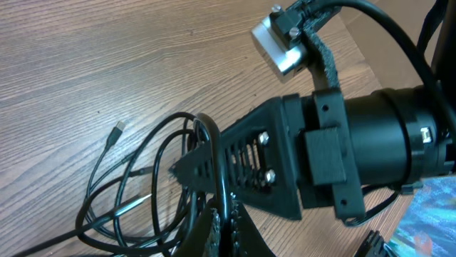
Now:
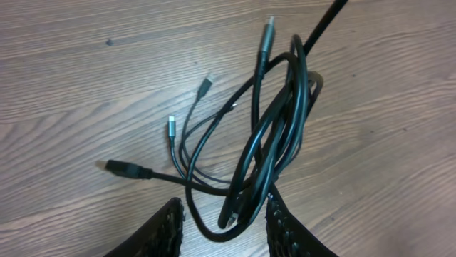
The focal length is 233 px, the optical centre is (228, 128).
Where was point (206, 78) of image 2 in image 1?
[114, 127]
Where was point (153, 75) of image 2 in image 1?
[50, 133]
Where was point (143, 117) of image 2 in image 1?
[44, 181]
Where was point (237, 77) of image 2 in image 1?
[146, 117]
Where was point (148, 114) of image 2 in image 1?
[50, 177]
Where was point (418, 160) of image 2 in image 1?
hidden
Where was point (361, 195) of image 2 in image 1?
hidden
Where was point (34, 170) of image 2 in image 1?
out of view
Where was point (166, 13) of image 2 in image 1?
[55, 67]
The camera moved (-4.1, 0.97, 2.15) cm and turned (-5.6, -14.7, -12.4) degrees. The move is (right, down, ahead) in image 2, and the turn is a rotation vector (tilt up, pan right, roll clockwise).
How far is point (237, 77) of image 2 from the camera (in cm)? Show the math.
Match in image 1: (146, 117)
Lens distortion: small
Without the rotation = (146, 117) rotated by (5.6, 14.7, 12.4) degrees = (214, 85)
Disparity in x = 214 − 237 = -23 px
Pixels from centre = 214 − 228 = -14 px
Depth = (focal length × move right − pixels from centre × move ahead) / disparity = (233 × (-4.1) − (-14) × 2.15) / (-23) = (-955.3 − (-30.1)) / (-23) = -925.2 / (-23) = 40.2 cm
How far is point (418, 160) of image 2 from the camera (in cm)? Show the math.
Match in image 1: hidden, so can't triangulate
Depth by eye ≈ 47.2 cm
